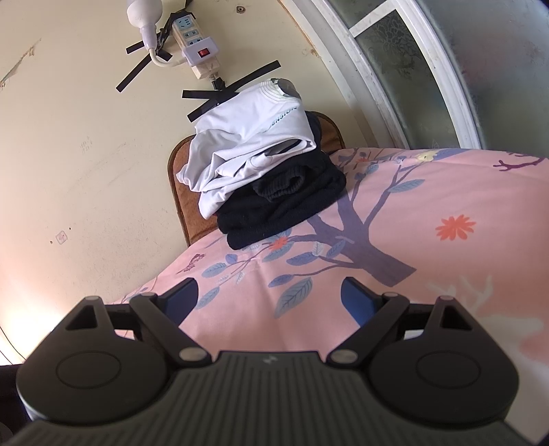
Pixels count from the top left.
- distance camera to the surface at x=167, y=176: 38.1 cm
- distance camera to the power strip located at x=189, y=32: 30.1 cm
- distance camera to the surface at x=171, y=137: 36.9 cm
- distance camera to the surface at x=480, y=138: 29.8 cm
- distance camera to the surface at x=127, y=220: 38.5 cm
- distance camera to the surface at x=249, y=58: 36.1 cm
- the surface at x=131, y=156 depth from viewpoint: 36.6 cm
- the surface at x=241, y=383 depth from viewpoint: 4.9 cm
